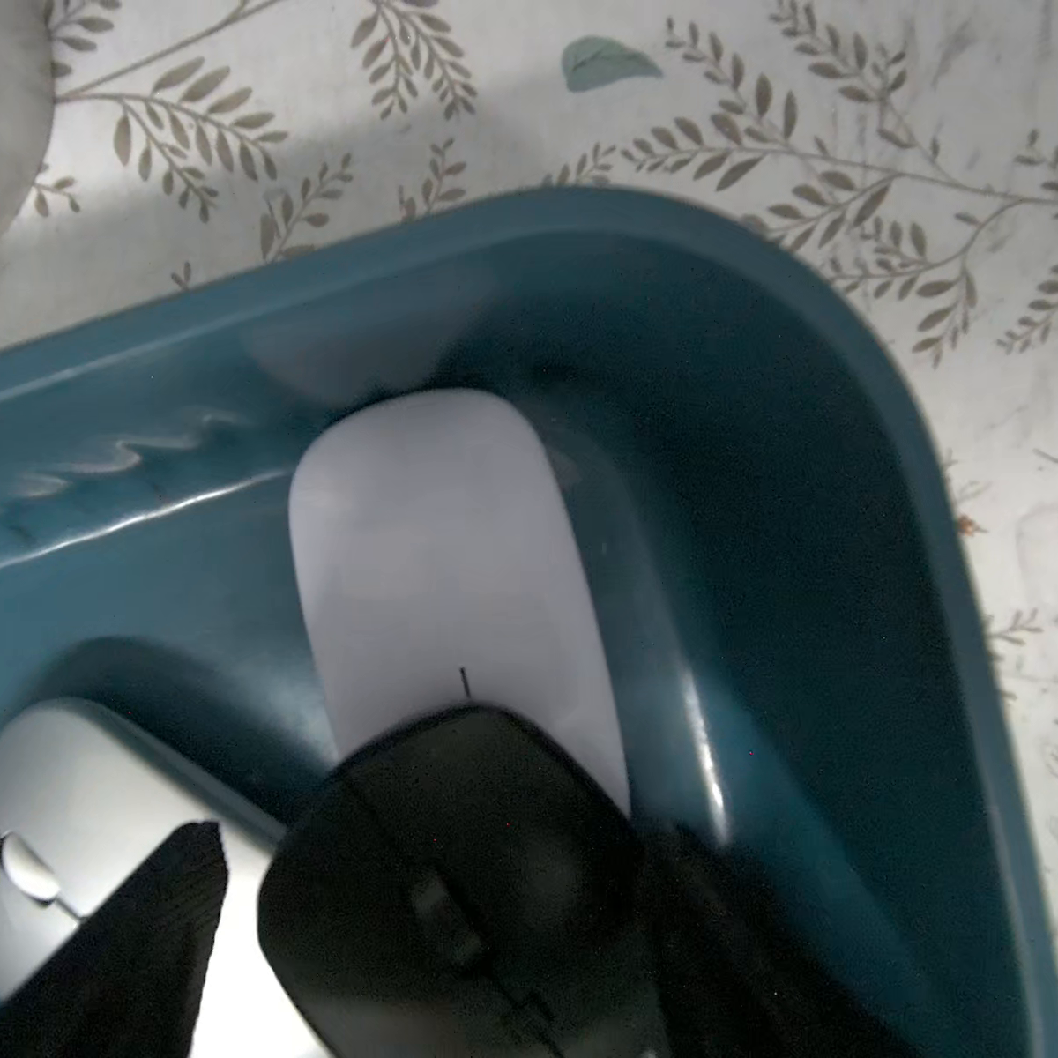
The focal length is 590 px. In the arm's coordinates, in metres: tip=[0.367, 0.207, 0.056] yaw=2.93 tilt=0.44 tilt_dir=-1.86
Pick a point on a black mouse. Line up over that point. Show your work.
Black mouse: at (450, 927)
Where the gripper would land: (444, 857)
Error right in the image ≈ 0.001 m
Error up in the image ≈ -0.009 m
Image right, in the arm's axes = (cos(yaw), sin(yaw)) = (cos(2.93), sin(2.93)) = (-0.978, 0.210)
Image up, in the arm's axes = (-sin(yaw), cos(yaw)) = (-0.210, -0.978)
Move = error right × image right + error up × image up = 0.001 × (-0.978, 0.210) + (-0.009) × (-0.210, -0.978) = (0.001, 0.009) m
New position = tip + move = (0.367, 0.207) + (0.001, 0.009) = (0.368, 0.216) m
Distance to move = √(0.001² + 0.009²) = 0.009 m
Lined up already (within 0.02 m)? 0.009 < 0.02, so yes
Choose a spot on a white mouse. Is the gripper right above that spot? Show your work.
White mouse: at (73, 799)
Where the gripper would land: (444, 857)
Error right in the image ≈ -0.073 m
Error up in the image ≈ -0.002 m
Image right, in the arm's axes = (cos(yaw), sin(yaw)) = (cos(2.93), sin(2.93)) = (-0.978, 0.210)
Image up, in the arm's axes = (-sin(yaw), cos(yaw)) = (-0.210, -0.978)
Move = error right × image right + error up × image up = -0.073 × (-0.978, 0.210) + (-0.002) × (-0.210, -0.978) = (0.072, -0.013) m
New position = tip + move = (0.367, 0.207) + (0.072, -0.013) = (0.439, 0.194) m
Distance to move = √(0.072² + (-0.013)²) = 0.073 m
Lined up (within 0.02 m)? 0.073 ≥ 0.02, so no
